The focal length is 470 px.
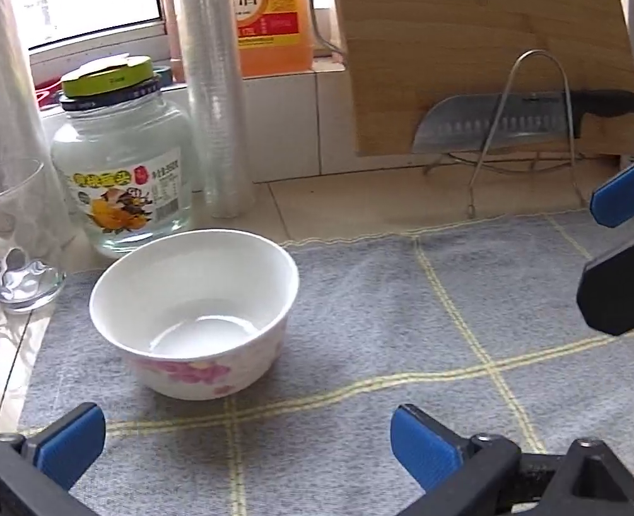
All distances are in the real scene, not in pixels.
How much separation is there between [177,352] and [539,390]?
20.8 cm

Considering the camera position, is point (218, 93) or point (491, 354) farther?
point (218, 93)

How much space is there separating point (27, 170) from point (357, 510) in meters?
0.328

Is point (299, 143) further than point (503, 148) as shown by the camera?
Yes

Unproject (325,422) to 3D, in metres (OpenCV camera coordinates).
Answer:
(0.006, 0.080, 0.219)

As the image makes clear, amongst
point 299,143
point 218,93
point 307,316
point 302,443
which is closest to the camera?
point 302,443

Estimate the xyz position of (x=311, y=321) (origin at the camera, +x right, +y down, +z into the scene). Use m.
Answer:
(-0.003, 0.038, 0.284)

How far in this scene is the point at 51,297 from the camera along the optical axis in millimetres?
307

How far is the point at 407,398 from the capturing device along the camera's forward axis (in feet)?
0.755

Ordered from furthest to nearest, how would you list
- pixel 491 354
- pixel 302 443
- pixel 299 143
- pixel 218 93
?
pixel 299 143 → pixel 218 93 → pixel 491 354 → pixel 302 443

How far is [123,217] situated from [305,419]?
0.211m

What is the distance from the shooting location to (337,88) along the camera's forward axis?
1.436 ft

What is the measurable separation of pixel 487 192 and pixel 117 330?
0.365m

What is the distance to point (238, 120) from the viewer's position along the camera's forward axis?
14.79 inches

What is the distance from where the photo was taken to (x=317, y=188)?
1.495ft

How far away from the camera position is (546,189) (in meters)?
0.456

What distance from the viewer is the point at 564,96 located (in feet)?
1.266

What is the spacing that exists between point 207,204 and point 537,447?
322mm

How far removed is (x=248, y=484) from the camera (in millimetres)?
190

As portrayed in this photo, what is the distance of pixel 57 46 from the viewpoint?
44.3cm

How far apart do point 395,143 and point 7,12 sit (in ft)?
1.091

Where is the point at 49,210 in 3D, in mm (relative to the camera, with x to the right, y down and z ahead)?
(-190, -38, 299)
